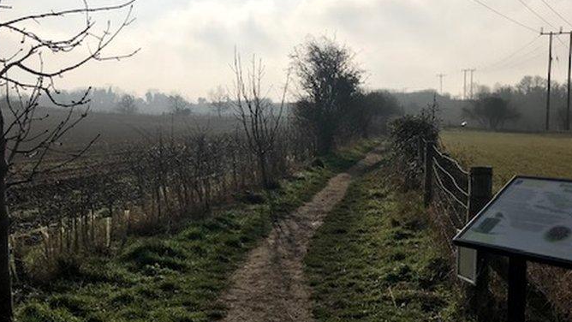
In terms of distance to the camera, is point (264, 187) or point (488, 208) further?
point (264, 187)

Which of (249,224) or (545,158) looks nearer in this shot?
(249,224)

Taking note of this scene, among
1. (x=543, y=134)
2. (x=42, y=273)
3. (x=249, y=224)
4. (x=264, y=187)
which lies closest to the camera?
(x=42, y=273)

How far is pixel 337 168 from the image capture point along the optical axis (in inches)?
1077

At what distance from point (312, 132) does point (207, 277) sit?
24816 mm

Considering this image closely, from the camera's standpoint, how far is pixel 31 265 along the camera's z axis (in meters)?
8.14

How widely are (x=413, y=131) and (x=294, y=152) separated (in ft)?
26.0

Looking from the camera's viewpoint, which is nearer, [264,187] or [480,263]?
[480,263]

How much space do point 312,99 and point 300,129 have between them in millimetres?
4309

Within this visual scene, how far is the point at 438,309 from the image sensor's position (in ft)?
22.4

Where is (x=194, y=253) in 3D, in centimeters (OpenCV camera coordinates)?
(-149, 152, 999)

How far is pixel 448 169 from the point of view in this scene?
51.1ft

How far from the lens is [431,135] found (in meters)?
20.1

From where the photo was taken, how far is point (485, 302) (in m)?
6.23

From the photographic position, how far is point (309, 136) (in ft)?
105

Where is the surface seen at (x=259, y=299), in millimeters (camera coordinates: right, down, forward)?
(-335, 1766, 7841)

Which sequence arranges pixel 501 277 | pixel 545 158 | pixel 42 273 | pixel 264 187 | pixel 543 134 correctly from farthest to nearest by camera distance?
1. pixel 543 134
2. pixel 545 158
3. pixel 264 187
4. pixel 42 273
5. pixel 501 277

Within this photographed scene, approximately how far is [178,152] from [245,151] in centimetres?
539

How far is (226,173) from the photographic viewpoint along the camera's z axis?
18221 millimetres

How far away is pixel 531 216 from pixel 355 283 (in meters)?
3.69

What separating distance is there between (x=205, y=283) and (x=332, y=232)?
177 inches

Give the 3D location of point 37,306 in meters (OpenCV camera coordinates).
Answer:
(-2.65, 1.55, 6.50)

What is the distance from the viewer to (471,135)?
7016 cm
